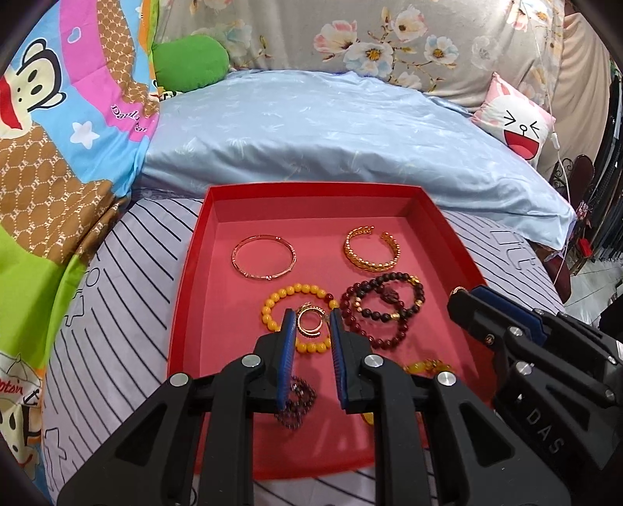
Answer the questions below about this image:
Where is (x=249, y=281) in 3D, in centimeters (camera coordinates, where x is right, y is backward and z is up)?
(-5.6, -20.9, -2.5)

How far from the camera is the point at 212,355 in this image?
16.0 cm

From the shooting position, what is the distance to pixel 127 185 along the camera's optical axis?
0.940 ft

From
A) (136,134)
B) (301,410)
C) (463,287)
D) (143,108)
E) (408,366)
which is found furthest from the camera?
(143,108)

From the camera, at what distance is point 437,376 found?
2.47 inches

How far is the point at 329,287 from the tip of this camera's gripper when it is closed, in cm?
8.3

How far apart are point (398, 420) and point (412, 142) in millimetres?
472

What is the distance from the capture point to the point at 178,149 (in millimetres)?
313

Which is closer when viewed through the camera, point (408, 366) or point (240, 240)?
point (408, 366)

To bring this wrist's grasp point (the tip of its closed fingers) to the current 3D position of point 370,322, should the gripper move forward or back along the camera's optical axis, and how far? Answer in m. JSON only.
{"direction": "forward", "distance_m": 0.060}

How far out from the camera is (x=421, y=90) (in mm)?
868

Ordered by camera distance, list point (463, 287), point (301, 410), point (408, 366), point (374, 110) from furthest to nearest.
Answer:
point (374, 110) > point (463, 287) > point (408, 366) > point (301, 410)

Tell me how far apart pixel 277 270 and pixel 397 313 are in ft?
0.37

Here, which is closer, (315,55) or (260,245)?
(260,245)

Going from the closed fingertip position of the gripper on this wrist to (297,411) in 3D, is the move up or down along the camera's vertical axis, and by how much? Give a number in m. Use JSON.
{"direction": "down", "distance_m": 0.073}

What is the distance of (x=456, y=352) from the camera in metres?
0.17

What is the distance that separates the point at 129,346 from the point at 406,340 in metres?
0.24

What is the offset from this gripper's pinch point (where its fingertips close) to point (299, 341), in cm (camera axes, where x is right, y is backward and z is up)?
(-0.9, -4.2, -3.2)

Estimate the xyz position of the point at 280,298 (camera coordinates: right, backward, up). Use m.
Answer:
(-0.026, -0.200, -0.039)

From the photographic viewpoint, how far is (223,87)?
2.079 ft

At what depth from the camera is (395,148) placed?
1.206ft

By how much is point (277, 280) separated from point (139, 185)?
1.070ft

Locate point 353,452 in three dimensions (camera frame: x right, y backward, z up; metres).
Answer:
(0.029, -0.119, -0.137)

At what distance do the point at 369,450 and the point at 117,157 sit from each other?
1.606ft

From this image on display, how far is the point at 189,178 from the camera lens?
338 mm

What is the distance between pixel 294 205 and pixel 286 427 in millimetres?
210

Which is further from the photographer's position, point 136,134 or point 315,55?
point 315,55
